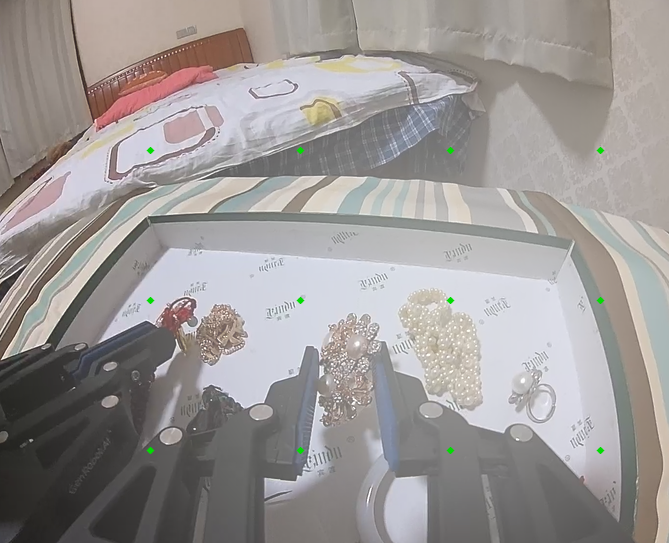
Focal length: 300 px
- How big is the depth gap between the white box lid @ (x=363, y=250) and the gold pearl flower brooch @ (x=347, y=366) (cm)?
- 8.2 cm.
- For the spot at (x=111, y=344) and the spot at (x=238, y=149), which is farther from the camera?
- The spot at (x=238, y=149).
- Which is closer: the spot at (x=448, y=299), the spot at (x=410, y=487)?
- The spot at (x=410, y=487).
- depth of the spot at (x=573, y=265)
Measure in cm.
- 14.1 cm.
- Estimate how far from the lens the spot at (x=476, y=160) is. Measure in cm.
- 80.8 cm.
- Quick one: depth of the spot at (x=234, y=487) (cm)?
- 4.7 cm.
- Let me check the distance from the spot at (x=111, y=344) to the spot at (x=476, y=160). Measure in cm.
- 96.2 cm.
